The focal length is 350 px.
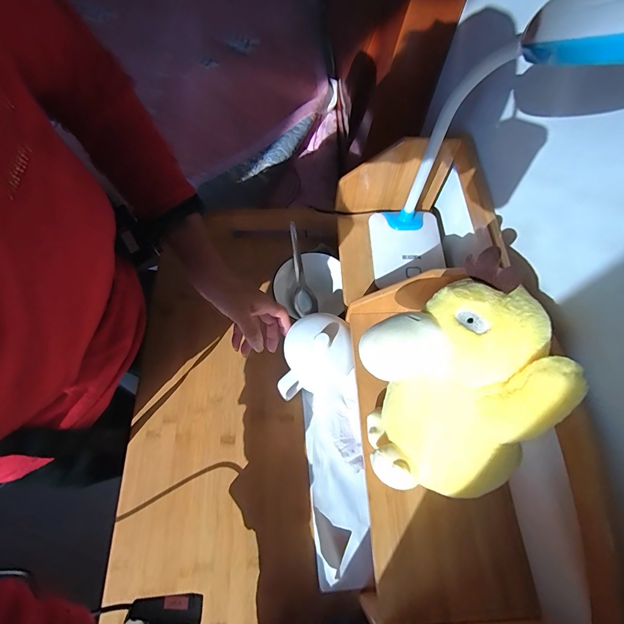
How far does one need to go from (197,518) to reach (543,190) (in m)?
0.577

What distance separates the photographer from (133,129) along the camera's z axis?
35.5cm

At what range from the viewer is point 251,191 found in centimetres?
93.8

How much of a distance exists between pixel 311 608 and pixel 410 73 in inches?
38.50

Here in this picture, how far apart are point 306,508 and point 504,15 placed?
2.151ft

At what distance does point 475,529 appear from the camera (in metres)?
0.366

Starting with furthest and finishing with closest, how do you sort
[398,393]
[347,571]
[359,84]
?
[359,84], [347,571], [398,393]

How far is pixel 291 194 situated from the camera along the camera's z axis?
91.8 cm

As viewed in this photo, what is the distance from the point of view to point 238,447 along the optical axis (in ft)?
1.666

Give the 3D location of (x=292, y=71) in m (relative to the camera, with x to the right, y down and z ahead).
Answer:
(-0.060, -0.748, 1.081)

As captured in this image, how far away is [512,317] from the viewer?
26.4cm

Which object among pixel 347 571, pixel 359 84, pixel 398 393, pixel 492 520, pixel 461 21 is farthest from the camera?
pixel 359 84

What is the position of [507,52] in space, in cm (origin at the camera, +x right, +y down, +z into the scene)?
(15.1, -20.1, 27.0)

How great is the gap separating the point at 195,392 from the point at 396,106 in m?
0.827

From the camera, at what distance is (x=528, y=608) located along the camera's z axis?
0.338m

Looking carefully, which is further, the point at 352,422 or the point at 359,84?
the point at 359,84

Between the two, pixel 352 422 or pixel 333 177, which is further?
pixel 333 177

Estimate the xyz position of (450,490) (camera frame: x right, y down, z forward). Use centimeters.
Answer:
(12.2, 15.8, 30.8)

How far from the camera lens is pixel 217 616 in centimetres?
43.0

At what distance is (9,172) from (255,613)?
51.7cm

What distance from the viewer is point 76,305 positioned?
27.0cm

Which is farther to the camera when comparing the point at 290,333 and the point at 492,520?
the point at 290,333

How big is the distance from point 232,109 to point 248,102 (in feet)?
0.179
